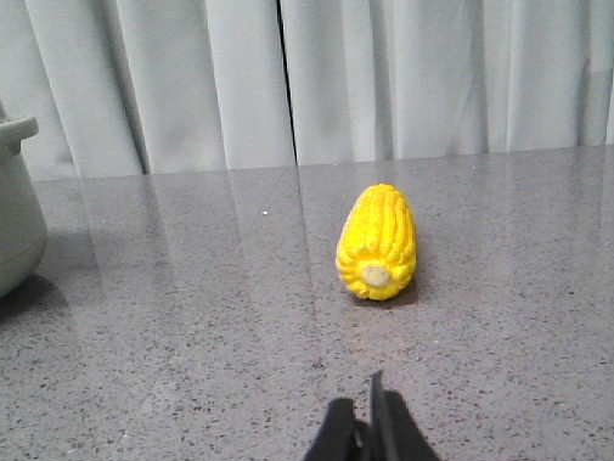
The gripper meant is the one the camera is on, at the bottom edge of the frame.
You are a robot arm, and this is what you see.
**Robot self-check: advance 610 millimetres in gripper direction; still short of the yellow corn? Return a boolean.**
false

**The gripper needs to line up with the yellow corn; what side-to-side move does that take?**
right: 8 millimetres

